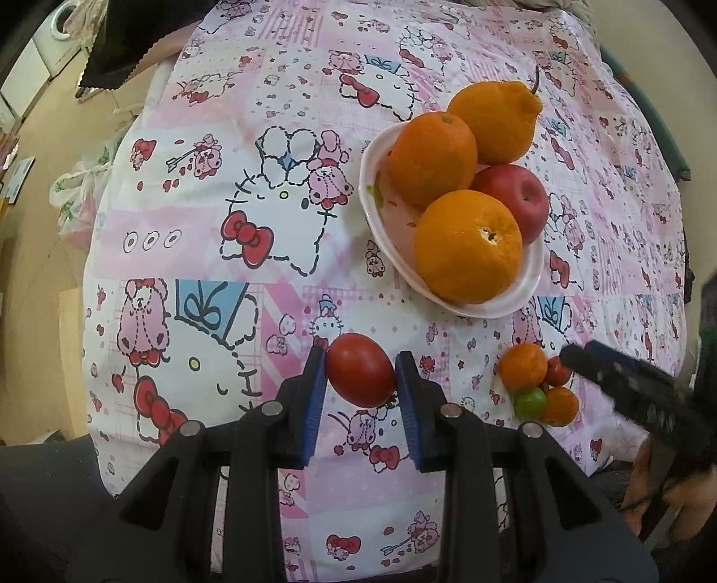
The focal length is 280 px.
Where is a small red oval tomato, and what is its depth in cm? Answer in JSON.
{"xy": [360, 369], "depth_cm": 10.8}
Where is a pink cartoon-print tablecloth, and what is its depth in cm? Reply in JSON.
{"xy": [188, 224], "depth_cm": 17.2}
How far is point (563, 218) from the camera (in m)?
0.29
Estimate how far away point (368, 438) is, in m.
0.17
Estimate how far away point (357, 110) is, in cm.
23.8
